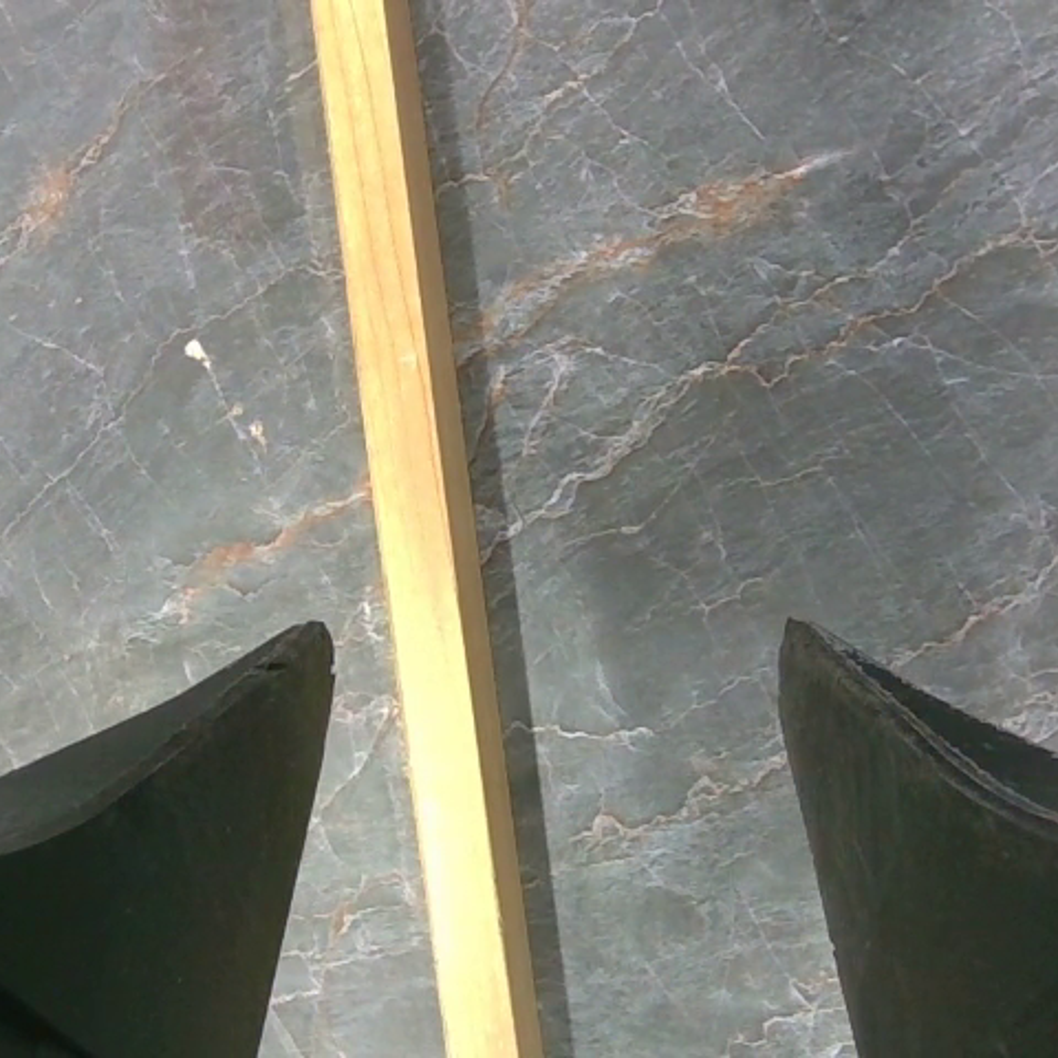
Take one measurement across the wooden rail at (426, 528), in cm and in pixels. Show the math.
Real span ≈ 2.1 cm
Edge pixels: (378, 535), (474, 522)
Apparent span = √((474 − 378)² + (535 − 522)²) = 97 px
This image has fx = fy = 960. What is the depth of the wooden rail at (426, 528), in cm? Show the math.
Depth = focal length × real span / apparent span = 960 × 2.1 / 97 = 20.8 cm
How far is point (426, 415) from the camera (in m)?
0.20
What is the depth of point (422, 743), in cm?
20.3
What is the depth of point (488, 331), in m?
0.20
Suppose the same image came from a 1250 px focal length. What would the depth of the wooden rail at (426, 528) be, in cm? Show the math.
Depth = focal length × real span / apparent span = 1250 × 2.1 / 97 = 27.1 cm
